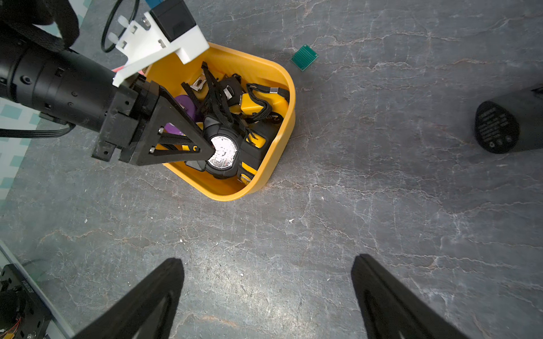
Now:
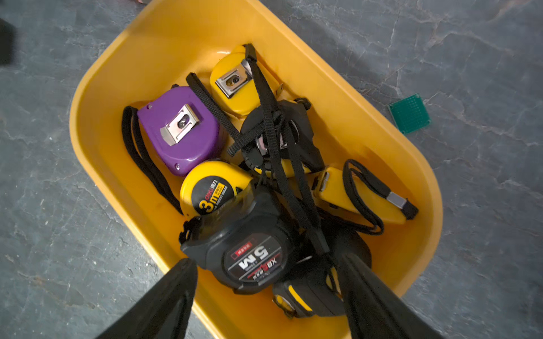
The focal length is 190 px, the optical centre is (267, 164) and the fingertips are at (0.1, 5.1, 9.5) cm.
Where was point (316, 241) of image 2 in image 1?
[240, 124]
